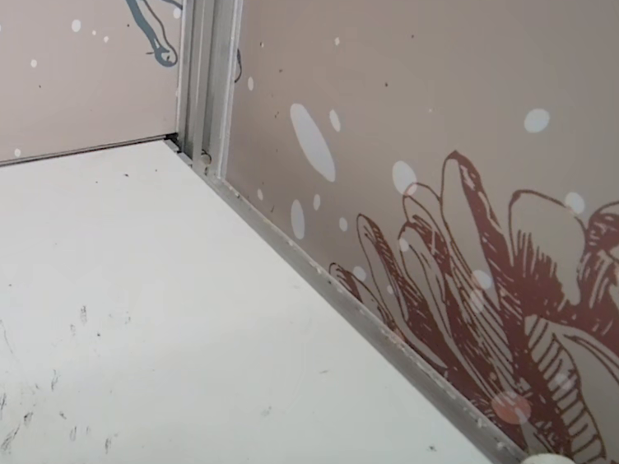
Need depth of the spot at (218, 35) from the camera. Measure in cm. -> 49.4
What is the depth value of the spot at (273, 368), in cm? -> 29.0
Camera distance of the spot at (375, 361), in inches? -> 12.3
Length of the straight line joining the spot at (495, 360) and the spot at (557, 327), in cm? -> 4.4
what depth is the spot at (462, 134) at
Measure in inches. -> 13.0
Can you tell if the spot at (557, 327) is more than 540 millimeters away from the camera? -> no
